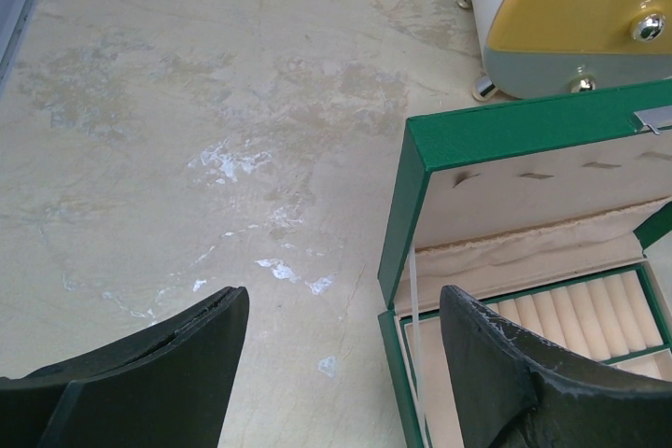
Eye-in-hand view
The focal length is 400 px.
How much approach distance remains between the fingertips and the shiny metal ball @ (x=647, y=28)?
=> The shiny metal ball @ (x=647, y=28) lies ahead of the gripper tips, along the gripper axis, by 23.2 cm.
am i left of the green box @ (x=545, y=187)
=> Yes
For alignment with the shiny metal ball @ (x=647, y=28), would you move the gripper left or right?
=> The side of the gripper that the shiny metal ball @ (x=647, y=28) is on is the right.
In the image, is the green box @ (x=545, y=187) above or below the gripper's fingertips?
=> The green box @ (x=545, y=187) appears above the gripper's fingertips in the image.
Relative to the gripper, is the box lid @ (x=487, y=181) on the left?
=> No
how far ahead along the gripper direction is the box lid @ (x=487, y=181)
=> The gripper's remaining advance to be level with the box lid @ (x=487, y=181) is 8.0 cm.
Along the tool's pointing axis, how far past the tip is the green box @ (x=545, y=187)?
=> Looking down the gripper's axis, the fingertips are behind the green box @ (x=545, y=187) by 9.3 cm.
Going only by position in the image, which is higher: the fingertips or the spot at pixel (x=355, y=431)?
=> The fingertips are higher in the image.
